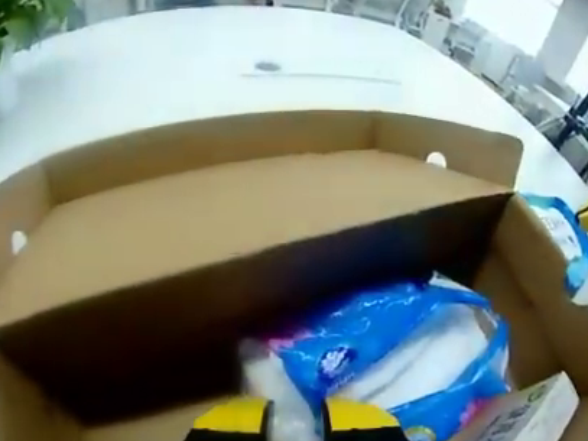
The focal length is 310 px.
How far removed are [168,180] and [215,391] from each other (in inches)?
5.68

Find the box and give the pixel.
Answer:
(12,411)

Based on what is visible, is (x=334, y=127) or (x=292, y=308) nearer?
(x=292, y=308)

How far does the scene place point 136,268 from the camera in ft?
0.309

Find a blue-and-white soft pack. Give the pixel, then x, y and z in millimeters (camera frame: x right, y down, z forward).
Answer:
[402,353], at (51, 60, 126)

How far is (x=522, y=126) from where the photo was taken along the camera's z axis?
0.565 m

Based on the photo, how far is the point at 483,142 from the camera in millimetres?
191

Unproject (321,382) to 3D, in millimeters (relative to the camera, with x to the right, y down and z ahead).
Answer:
(11, 65, 111)

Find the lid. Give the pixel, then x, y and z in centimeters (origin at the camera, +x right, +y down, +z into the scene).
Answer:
(214, 207), at (-3.8, -0.7, 14.3)

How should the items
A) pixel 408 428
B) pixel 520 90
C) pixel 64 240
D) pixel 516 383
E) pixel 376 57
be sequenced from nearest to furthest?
pixel 408 428, pixel 64 240, pixel 516 383, pixel 376 57, pixel 520 90

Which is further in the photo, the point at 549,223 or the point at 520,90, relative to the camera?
the point at 520,90

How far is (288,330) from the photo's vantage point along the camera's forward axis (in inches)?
5.16

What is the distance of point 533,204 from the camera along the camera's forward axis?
26.5cm

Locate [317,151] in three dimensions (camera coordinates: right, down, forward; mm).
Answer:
(20, -62, 267)

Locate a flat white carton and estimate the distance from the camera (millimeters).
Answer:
[517,418], 103 millimeters

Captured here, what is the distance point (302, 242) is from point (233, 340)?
0.205 ft

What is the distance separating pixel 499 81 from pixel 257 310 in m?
5.150

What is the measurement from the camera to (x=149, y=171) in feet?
0.696

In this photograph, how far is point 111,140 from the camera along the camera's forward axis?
0.192m

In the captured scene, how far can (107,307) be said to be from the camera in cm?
8.7

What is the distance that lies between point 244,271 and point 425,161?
19.8 centimetres
